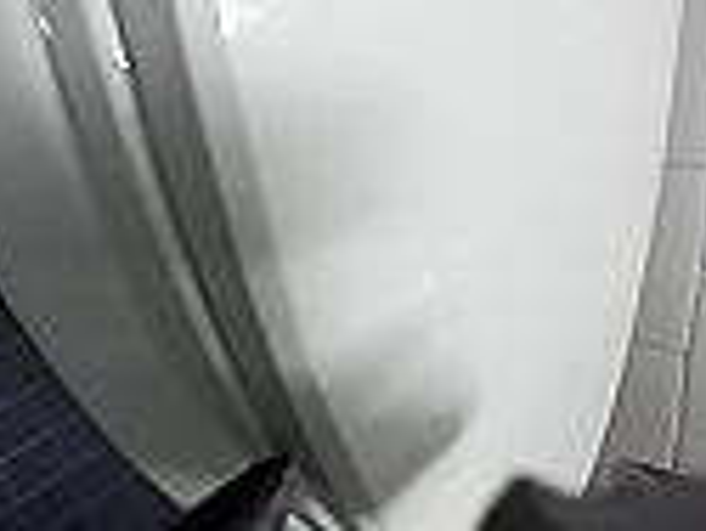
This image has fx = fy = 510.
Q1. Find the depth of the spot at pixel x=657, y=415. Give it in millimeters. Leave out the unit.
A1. 462

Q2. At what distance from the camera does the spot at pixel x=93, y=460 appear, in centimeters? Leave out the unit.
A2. 54.2

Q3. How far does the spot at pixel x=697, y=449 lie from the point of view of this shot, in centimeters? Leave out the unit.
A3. 44.9

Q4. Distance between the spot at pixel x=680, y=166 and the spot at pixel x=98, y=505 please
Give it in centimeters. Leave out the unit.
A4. 65.5

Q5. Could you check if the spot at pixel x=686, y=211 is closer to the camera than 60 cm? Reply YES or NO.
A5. YES.

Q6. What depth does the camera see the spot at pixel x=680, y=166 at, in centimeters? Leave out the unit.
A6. 38.9

